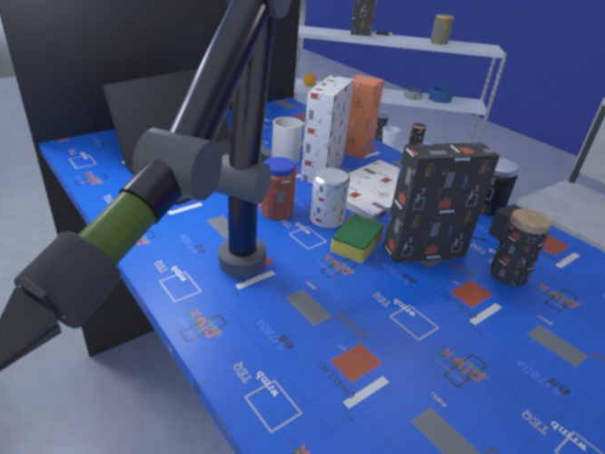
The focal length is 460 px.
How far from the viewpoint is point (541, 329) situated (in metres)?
0.78

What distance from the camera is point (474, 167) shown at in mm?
814

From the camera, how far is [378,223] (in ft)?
3.10

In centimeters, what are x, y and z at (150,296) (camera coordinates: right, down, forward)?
(-25.5, 11.7, 76.7)

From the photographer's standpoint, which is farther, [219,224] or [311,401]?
[219,224]

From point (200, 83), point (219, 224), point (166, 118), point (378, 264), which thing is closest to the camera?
point (200, 83)

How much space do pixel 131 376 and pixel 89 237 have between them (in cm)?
138.0

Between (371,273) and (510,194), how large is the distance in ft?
1.36

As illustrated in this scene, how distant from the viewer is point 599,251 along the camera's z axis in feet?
3.25

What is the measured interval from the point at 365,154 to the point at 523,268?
574 millimetres

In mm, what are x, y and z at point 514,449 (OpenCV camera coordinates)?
(267, 280, 595)

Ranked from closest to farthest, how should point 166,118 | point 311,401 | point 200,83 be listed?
1. point 200,83
2. point 311,401
3. point 166,118

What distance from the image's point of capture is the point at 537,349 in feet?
2.43

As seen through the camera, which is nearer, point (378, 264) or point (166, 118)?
point (378, 264)

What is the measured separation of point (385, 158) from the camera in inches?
51.22

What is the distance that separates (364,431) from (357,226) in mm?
426

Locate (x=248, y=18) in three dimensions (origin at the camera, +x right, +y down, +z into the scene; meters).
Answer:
(-0.069, -0.266, 0.588)

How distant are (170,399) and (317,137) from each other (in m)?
1.06

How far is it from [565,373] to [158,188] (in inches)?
25.37

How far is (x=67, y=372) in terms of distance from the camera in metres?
1.62

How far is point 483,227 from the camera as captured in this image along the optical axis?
1036 mm

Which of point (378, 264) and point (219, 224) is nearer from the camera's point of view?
point (378, 264)

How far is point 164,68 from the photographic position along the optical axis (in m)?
1.34
